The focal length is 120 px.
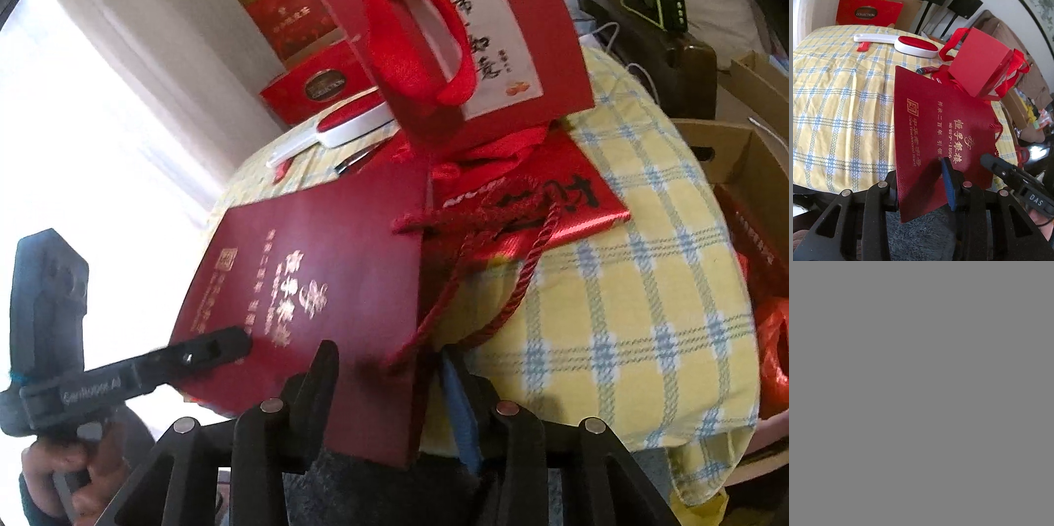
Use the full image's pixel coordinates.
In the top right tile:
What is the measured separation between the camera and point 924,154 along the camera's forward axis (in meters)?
0.109

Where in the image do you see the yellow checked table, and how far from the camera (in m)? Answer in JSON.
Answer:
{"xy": [825, 100], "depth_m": 0.124}

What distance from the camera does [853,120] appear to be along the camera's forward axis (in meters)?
0.132

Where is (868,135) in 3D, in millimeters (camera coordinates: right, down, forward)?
(-63, 6, 132)

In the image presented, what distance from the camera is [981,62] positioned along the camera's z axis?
0.180 m

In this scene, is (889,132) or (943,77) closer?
(889,132)

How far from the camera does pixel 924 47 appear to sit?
9.04 inches

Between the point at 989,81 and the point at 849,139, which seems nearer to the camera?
the point at 849,139

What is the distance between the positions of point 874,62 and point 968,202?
237 millimetres

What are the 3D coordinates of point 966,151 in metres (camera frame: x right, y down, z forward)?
(0.055, 0.026, 0.149)

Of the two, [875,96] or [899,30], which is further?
[899,30]

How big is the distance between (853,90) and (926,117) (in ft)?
0.368

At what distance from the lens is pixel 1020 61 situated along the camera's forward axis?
132 millimetres

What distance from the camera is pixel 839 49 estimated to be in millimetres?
166

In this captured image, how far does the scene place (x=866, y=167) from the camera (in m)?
0.117

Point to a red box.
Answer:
(867, 13)

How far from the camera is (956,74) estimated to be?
236 mm

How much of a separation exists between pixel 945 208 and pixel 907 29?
0.814m
